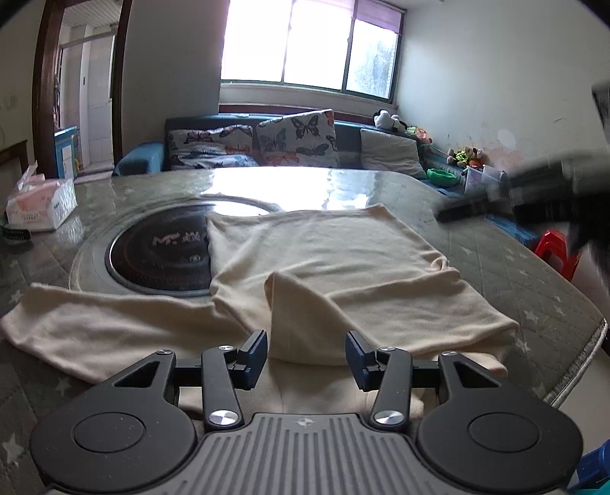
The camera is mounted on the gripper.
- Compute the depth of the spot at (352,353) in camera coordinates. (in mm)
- 126 millimetres
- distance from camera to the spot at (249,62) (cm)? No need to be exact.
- 226 centimetres
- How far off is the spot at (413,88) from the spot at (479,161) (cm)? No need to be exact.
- 127 centimetres
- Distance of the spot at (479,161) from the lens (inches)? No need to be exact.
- 79 inches
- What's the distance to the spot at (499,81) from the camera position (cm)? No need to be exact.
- 156 centimetres
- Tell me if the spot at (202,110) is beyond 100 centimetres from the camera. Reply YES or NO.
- YES
